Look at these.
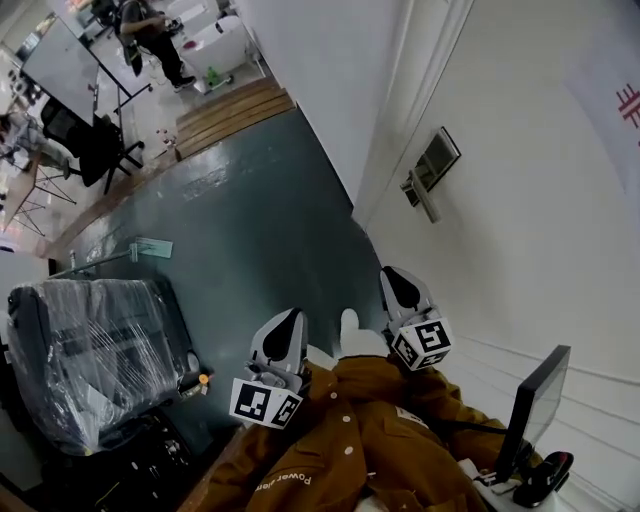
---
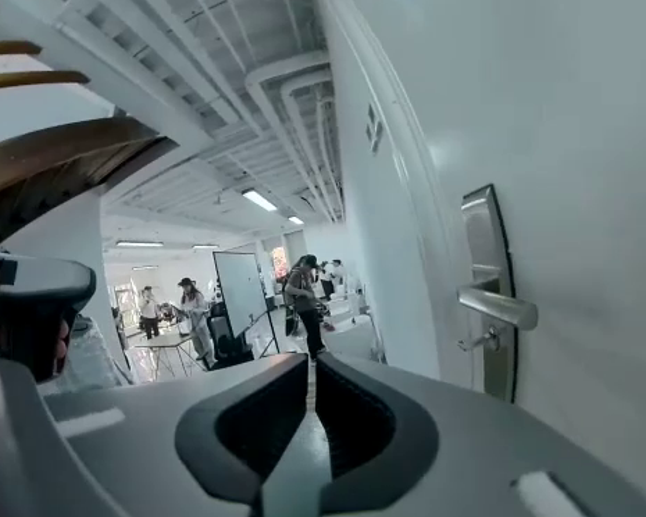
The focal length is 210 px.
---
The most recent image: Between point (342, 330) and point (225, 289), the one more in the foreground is point (225, 289).
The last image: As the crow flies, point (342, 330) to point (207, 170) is 2.63 m.
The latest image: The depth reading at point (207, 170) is 2.31 m.
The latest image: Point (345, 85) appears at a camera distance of 0.83 m.
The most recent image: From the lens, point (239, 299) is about 2.21 m away.
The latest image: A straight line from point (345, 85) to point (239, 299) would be 2.15 m long.
